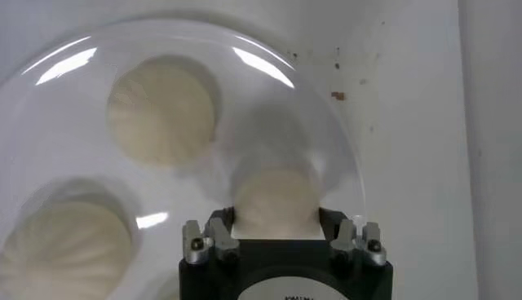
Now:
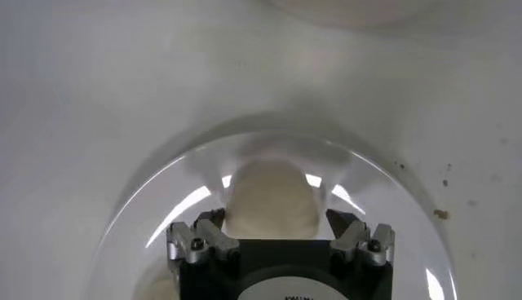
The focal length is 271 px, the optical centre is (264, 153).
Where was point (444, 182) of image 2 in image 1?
[336, 65]
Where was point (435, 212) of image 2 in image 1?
[332, 94]
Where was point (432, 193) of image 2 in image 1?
[327, 77]
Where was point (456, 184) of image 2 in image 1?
[346, 66]
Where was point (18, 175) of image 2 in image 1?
out of view
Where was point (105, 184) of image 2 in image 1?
out of view
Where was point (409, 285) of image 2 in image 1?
[319, 168]
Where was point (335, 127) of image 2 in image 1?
[220, 23]
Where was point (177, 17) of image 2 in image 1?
out of view
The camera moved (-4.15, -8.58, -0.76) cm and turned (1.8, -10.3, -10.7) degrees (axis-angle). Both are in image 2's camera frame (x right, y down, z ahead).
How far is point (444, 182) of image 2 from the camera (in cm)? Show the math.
Same point in image 1: (336, 65)
Lens distortion: small
Without the rotation = (336, 65) rotated by (-1.8, 10.3, 10.7) degrees = (406, 89)
Parallax in y = 89 − 182 = -93 px
Pixels from centre = 89 − 153 = -64 px
Depth = (focal length × move down − pixels from centre × move ahead) / parallax = (271 × (-8.58) − (-64) × (-0.76)) / (-93) = (-2325.18 − 48.64) / (-93) = -2373.82 / (-93) = 25.5 cm
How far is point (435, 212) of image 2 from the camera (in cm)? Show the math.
Same point in image 1: (332, 94)
Lens distortion: small
Without the rotation = (332, 94) rotated by (-1.8, 10.3, 10.7) degrees = (396, 118)
Parallax in y = 118 − 212 = -94 px
Pixels from centre = 118 − 153 = -35 px
Depth = (focal length × move down − pixels from centre × move ahead) / parallax = (271 × (-8.58) − (-35) × (-0.76)) / (-94) = (-2325.18 − 26.6) / (-94) = -2351.78 / (-94) = 25.0 cm
